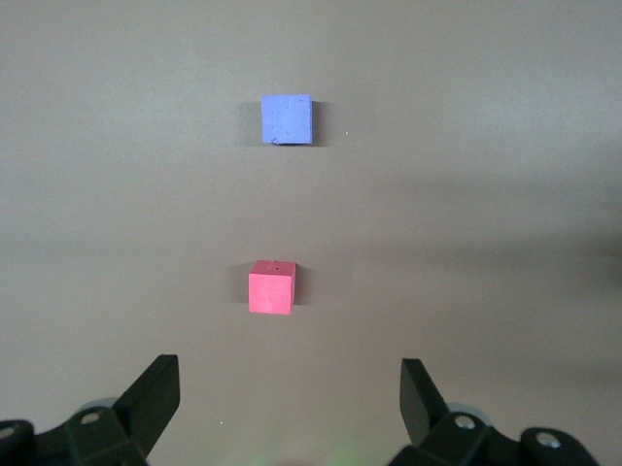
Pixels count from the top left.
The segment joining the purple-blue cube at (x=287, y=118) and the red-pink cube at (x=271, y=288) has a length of 9 in.
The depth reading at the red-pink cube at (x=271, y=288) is 21 in.
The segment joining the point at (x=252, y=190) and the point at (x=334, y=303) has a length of 8 in.
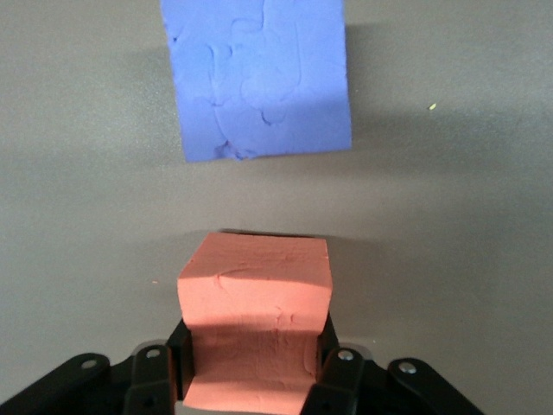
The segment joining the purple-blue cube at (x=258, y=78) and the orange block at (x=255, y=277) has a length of 3 in.
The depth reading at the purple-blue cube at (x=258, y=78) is 5 in.
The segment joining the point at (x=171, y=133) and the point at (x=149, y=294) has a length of 4 in.
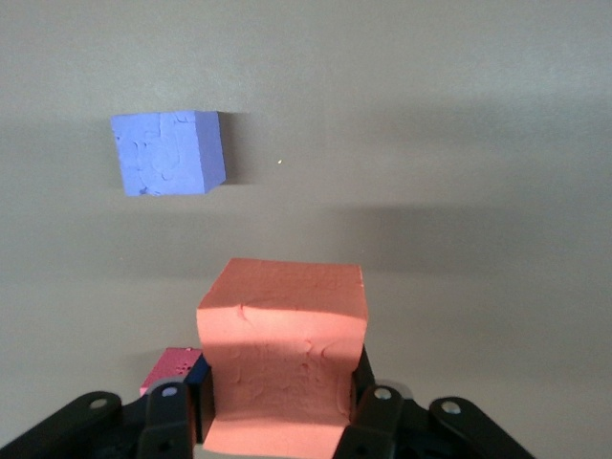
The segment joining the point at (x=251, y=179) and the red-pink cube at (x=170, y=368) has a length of 8 in.
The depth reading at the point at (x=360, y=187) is 13 in.
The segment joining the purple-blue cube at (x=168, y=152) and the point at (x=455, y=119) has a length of 9 in.
